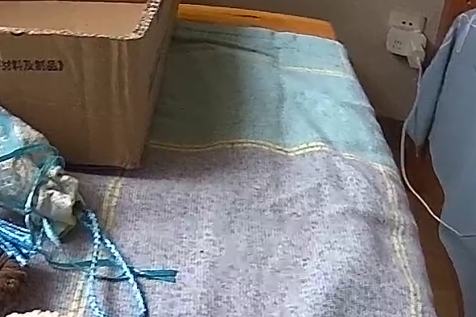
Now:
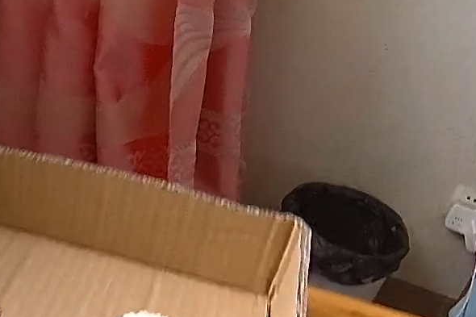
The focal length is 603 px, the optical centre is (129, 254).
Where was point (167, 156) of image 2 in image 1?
hidden
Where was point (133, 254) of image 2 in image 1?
out of view
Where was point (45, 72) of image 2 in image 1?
out of view
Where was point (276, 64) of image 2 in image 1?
out of view
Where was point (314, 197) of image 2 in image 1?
hidden
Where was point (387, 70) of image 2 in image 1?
out of view
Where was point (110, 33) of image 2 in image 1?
out of view
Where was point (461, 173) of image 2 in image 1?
out of view
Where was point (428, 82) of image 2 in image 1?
out of view
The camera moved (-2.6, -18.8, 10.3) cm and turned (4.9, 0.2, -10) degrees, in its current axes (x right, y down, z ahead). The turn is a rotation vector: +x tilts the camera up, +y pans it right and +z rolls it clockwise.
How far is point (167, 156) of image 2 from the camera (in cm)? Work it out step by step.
In image 1: hidden, so can't triangulate
Estimated depth ~ 83.2 cm
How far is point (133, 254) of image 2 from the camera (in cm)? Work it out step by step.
In image 1: out of view, so can't triangulate
Estimated depth ~ 39.2 cm
